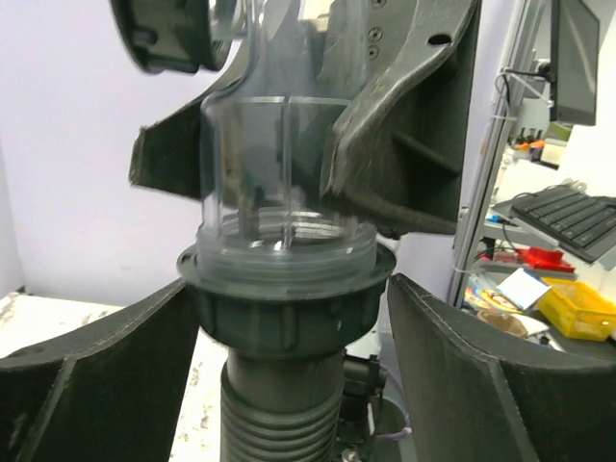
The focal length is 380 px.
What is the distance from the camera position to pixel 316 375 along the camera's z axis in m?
0.110

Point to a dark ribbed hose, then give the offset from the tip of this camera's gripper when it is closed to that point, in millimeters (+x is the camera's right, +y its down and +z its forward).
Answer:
[284,423], offset (-1, 36, -39)

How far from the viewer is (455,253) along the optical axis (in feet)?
2.796

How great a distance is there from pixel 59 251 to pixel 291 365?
0.996m

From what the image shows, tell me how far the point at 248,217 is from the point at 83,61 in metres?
0.852

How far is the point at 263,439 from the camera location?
111 millimetres

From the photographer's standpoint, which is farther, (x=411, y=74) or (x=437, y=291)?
(x=437, y=291)

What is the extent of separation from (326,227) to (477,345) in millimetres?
45

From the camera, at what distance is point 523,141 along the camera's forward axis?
12.733 feet

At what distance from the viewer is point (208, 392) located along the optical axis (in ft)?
2.204

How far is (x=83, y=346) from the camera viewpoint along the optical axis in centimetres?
7.9

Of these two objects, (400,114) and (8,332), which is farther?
(8,332)

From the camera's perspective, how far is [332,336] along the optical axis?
0.102m

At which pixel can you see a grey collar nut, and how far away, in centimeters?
[286, 308], 9.4 centimeters

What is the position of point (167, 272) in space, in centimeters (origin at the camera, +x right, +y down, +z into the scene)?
(-34.4, 9.0, 90.6)

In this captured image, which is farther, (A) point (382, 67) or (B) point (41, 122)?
(B) point (41, 122)

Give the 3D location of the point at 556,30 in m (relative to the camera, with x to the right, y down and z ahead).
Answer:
(0.396, -0.330, 0.599)

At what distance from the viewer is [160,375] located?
10.6cm

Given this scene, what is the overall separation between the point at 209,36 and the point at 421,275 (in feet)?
2.799
